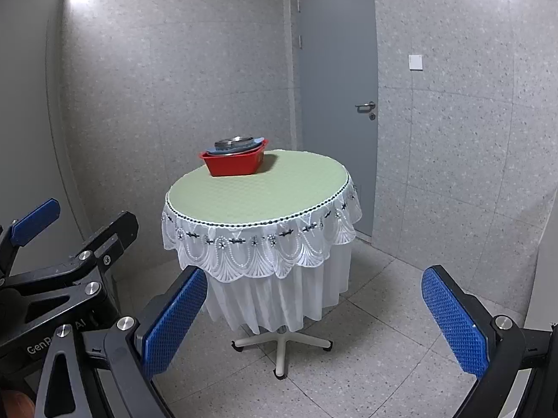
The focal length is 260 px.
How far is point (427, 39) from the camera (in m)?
1.240
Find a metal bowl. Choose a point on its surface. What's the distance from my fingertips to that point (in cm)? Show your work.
Where the fingertips would meet: at (315, 263), depth ≈ 12.9 cm
Metal bowl: at (230, 144), depth ≈ 90.9 cm
Ahead = object depth − fingertip depth = 90.9 − 12.9 = 78.0 cm
Right of the fingertips ≈ -30.2 cm
Down from the fingertips ≈ -21.0 cm
Total distance = √(ahead² + right² + down²) = √(78.0² + (-30.2)² + (-21.0)²) = 86.2 cm
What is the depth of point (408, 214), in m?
1.730
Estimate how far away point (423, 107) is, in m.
1.428
